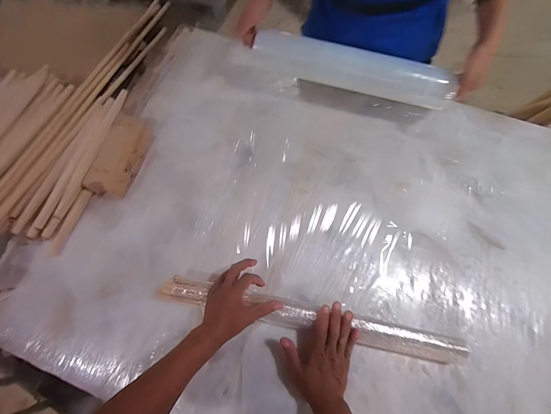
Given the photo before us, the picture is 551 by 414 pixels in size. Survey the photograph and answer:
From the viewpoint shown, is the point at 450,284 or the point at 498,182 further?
the point at 498,182

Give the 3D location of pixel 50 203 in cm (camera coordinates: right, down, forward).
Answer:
(-51.0, -0.8, 60.1)

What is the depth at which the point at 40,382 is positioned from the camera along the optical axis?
111.8 cm

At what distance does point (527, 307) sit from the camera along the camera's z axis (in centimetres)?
58.0

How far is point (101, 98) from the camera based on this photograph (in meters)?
0.741

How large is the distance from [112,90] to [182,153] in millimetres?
284

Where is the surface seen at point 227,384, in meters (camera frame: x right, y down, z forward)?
(-0.095, 0.355, 0.521)

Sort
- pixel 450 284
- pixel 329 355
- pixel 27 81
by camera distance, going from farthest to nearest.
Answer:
1. pixel 27 81
2. pixel 450 284
3. pixel 329 355

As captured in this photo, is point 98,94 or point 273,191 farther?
point 98,94

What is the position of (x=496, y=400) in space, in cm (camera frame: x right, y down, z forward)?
(43.5, 38.1, 51.7)

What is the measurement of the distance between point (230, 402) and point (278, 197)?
1.457ft

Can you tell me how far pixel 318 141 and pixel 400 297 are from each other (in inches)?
16.72

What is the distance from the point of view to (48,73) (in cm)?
70.5

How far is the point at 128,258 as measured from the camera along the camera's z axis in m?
0.611

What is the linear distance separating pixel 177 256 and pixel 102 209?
9.20 inches

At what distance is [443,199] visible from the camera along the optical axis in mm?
668

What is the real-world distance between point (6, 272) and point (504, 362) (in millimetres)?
1112

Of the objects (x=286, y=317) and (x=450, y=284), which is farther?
(x=450, y=284)

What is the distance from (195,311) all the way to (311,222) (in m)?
0.324

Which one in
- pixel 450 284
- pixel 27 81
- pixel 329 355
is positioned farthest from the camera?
pixel 27 81

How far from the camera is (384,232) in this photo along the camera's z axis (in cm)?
62.5

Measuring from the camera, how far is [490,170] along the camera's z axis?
28.25 inches

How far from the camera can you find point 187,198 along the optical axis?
0.668 m
